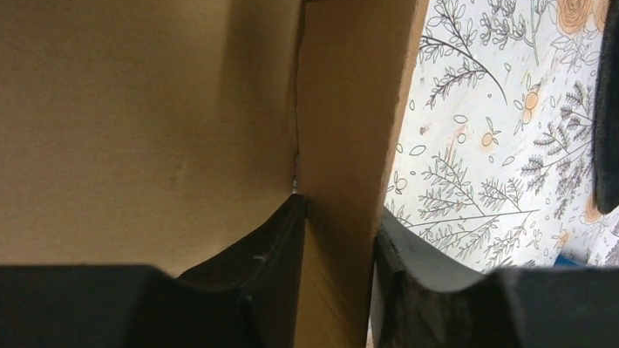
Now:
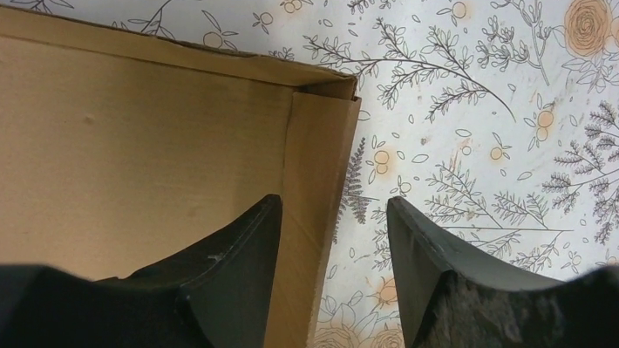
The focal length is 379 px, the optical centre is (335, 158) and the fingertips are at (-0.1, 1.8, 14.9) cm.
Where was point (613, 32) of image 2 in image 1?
[593, 10]
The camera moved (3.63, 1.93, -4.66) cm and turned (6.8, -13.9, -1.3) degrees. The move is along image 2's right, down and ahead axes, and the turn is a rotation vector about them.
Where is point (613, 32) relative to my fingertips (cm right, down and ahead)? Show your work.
In image 1: (593, 10)
Lens distortion: small
With the camera's turn undone = (593, 10) rotated by (-6.8, 13.9, 1.3) degrees = (745, 40)
Shift in x = 745 - 613 = 132 px
Pixels from centre = 745 - 335 = 410 px
Depth = (focal length * move right - pixels from centre * move ahead) / shift = (379 * 3.63 - 410 * (-4.66)) / 132 = (1375.77 - (-1910.6)) / 132 = 3286.37 / 132 = 24.9 cm
Right of the camera ≈ 18.5 cm
Down from the camera ≈ -8.4 cm
From the fingertips = (right, down, depth) - fingertips = (18.5, -8.4, 24.9) - (-0.1, 1.8, 14.9) = (18.6, -10.2, 10.0) cm
Between the fingers? no
